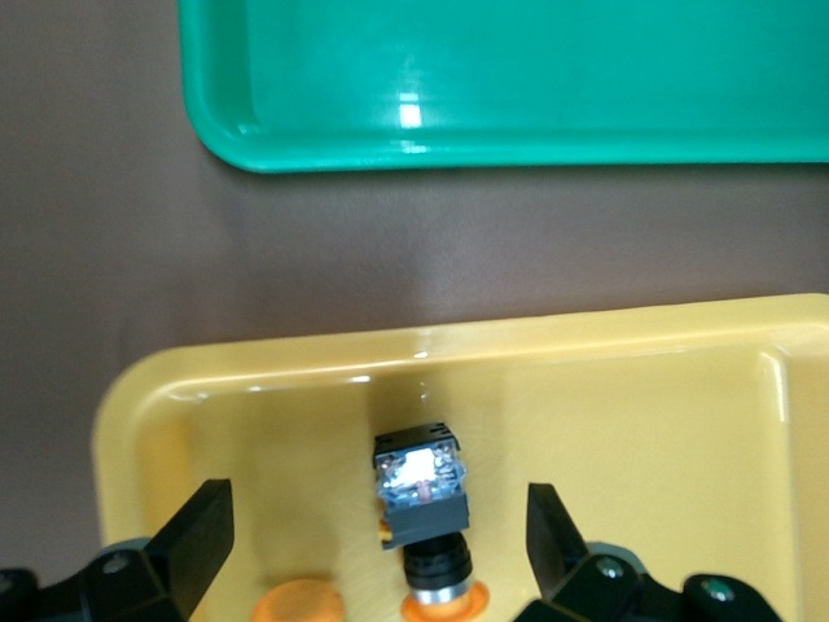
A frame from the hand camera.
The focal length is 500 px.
Prompt: Can you see if the button at pixel (420,490) is left of the fingertips? Write 1 for yes and 0 for no.
Response: 0

